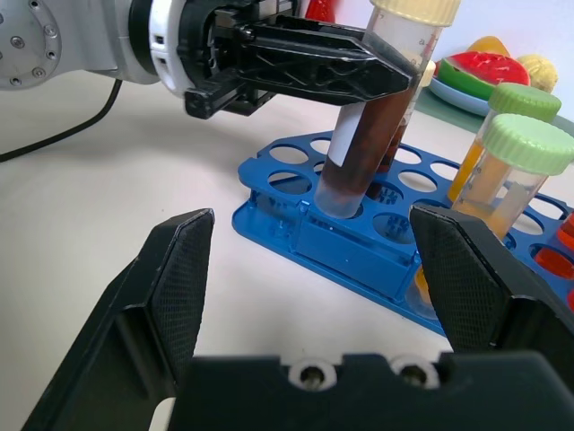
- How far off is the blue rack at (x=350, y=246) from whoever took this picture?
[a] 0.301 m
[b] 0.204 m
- b
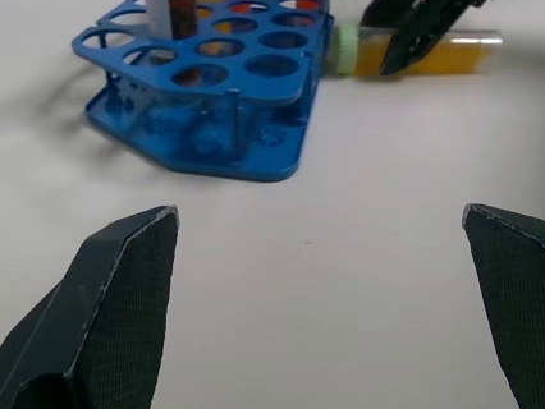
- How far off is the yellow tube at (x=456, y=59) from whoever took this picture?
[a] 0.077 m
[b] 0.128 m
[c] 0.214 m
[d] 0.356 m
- d
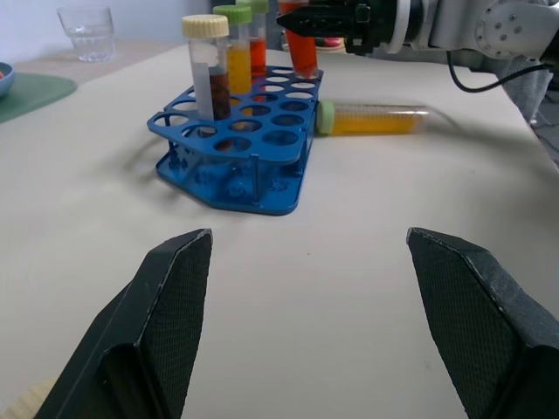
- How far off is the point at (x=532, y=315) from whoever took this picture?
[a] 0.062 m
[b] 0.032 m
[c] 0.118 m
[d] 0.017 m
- a
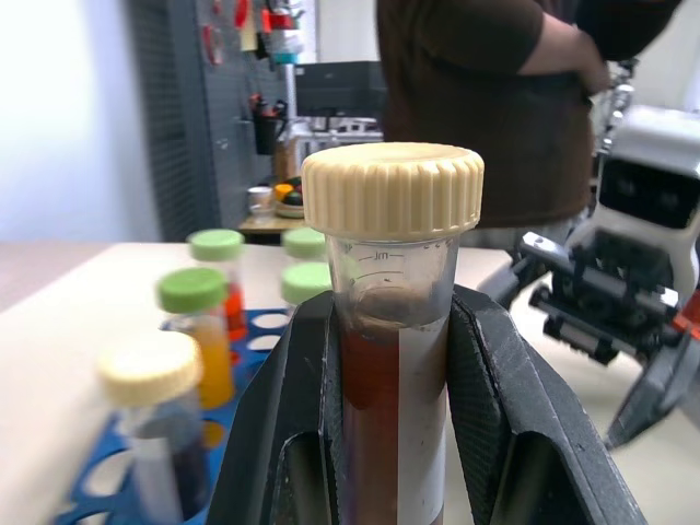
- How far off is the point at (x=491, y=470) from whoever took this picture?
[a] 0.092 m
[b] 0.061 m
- b
